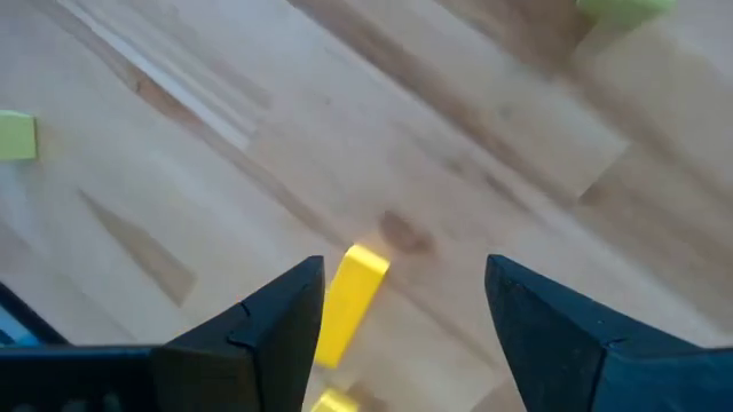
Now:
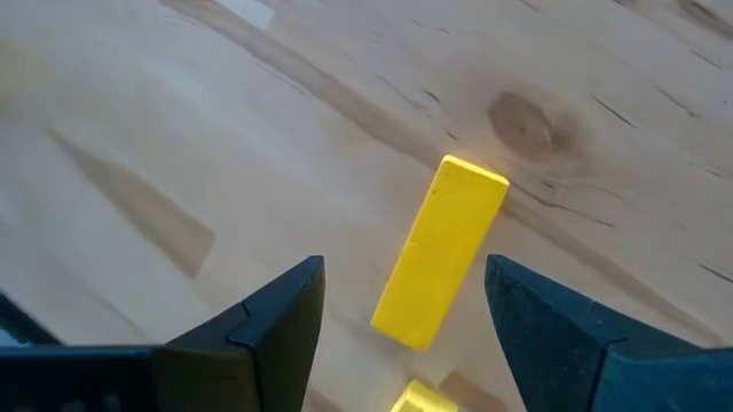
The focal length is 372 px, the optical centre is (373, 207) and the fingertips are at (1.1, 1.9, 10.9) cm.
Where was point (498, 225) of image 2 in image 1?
[383, 289]
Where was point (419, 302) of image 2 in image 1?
[330, 337]
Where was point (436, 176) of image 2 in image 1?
[346, 255]
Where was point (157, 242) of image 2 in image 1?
[153, 277]
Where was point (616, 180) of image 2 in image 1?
[453, 272]
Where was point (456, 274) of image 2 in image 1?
[352, 320]
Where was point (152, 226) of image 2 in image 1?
[150, 265]
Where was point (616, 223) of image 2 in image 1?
[453, 296]
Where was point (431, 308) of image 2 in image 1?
[337, 341]
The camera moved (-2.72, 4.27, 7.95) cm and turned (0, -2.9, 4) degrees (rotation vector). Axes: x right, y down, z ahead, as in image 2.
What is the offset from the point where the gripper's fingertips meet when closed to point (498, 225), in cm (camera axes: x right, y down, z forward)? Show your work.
Same point in image 1: (383, 289)
Lens distortion: small
With the camera's turn undone = (383, 289) rotated by (0, 2.9, -4) degrees = (408, 288)
Disparity in x = 408 − 498 = -90 px
Pixels from centre = 408 − 373 = 35 px
Depth = (focal length × move right − pixels from centre × move ahead) ÷ disparity = (372 × (-2.72) − 35 × 7.95) ÷ (-90) = (-1011.84 − 278.25) ÷ (-90) = -1290.09 ÷ (-90) = 14.3 cm
Right of the camera = (x − centre x) × depth ÷ focal length = (498 − 373) × 14.3 ÷ 372 = 4.8 cm
Down from the camera = (y − centre y) × depth ÷ focal length = (225 − 207) × 14.3 ÷ 372 = 0.7 cm
From the fingertips = (right, down, depth) − fingertips = (4.8, 0.7, 14.3) − (1.1, 1.9, 10.9) = (3.7, -1.2, 3.4) cm
Would closing now pinch that exact spot? no
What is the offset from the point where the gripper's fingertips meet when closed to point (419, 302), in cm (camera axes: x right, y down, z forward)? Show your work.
Same point in image 1: (330, 337)
Lens distortion: small
With the camera's turn undone = (330, 337) rotated by (0, 2.9, -4) degrees = (358, 339)
Disparity in x = 358 − 419 = -61 px
Pixels from centre = 358 − 373 = -15 px
Depth = (focal length × move right − pixels from centre × move ahead) ÷ disparity = (372 × (-2.72) − (-15) × 7.95) ÷ (-61) = (-1011.84 − (-119.25)) ÷ (-61) = -892.59 ÷ (-61) = 14.6 cm
Right of the camera = (x − centre x) × depth ÷ focal length = (419 − 373) × 14.6 ÷ 372 = 1.8 cm
Down from the camera = (y − centre y) × depth ÷ focal length = (302 − 207) × 14.6 ÷ 372 = 3.7 cm
From the fingertips = (right, down, depth) − fingertips = (1.8, 3.7, 14.6) − (1.1, 1.9, 10.9) = (0.7, 1.8, 3.7) cm
Would closing now pinch that exact spot? no
